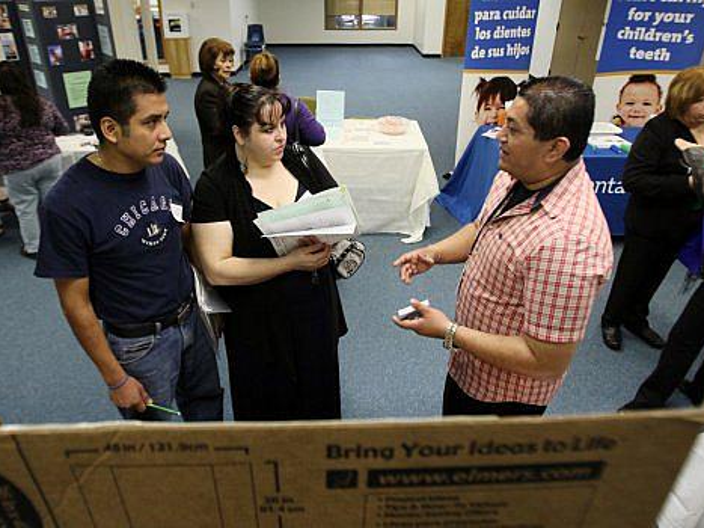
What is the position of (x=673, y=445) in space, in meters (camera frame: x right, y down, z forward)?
(0.29, 0.17, 0.48)

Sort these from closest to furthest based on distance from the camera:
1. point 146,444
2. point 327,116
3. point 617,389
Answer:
point 146,444
point 617,389
point 327,116

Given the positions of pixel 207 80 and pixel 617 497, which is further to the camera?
pixel 207 80

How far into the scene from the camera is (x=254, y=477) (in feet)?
1.60

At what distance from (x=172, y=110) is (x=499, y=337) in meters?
7.63

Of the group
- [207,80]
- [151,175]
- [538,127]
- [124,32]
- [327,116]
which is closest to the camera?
[538,127]

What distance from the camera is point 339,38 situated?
13.1 m

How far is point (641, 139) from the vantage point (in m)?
2.45

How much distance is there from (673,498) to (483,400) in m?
0.80

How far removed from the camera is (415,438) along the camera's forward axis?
0.47m

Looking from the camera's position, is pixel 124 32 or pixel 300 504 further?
pixel 124 32

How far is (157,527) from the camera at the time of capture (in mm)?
520

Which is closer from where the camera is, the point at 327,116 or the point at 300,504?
the point at 300,504

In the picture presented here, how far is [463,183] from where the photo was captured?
4.68 m

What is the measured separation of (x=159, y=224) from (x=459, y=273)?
2.67 metres

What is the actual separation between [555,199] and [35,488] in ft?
3.76

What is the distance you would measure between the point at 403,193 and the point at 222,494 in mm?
3699

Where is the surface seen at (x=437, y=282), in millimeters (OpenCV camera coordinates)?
(615, 135, 3713)

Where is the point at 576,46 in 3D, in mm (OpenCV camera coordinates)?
(3277, -3187, 7620)

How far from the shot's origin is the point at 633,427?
47 cm

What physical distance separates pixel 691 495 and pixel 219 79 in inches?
127

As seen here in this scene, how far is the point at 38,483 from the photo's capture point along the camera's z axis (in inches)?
18.8

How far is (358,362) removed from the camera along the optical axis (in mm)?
2904
